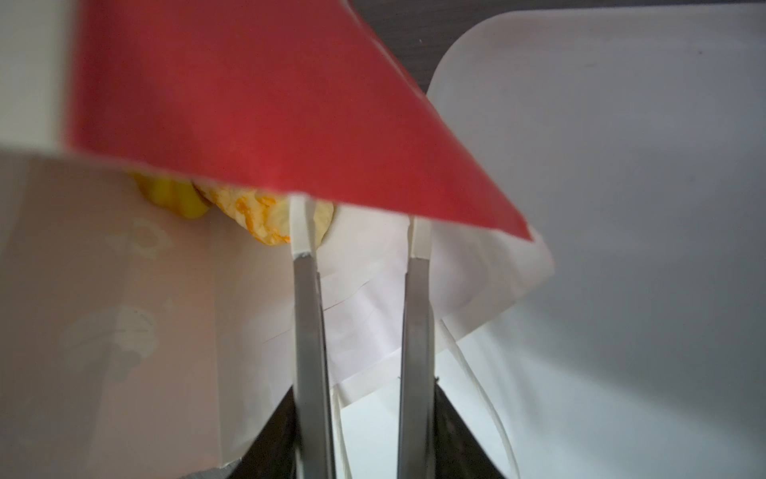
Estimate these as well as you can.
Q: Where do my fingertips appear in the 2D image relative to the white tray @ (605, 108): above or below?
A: Below.
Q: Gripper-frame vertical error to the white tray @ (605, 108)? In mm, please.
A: 83 mm up.
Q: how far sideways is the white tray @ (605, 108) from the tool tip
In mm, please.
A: 118 mm to the right.
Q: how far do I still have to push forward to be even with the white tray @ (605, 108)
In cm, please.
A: 8.0 cm.
